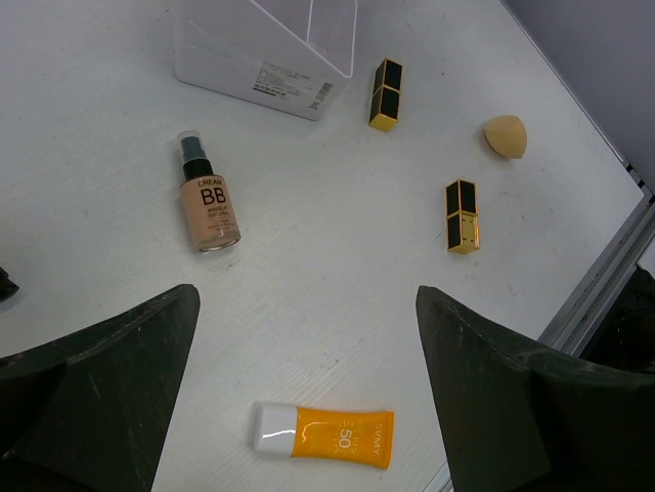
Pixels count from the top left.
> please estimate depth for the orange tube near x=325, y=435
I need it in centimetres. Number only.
30.5
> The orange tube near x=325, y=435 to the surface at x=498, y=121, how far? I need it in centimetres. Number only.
39.0
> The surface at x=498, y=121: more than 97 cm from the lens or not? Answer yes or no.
No.
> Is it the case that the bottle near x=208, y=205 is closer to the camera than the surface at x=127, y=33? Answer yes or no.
Yes.
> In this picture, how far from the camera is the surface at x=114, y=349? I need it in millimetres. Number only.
92
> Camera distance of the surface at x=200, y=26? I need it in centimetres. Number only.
29.2
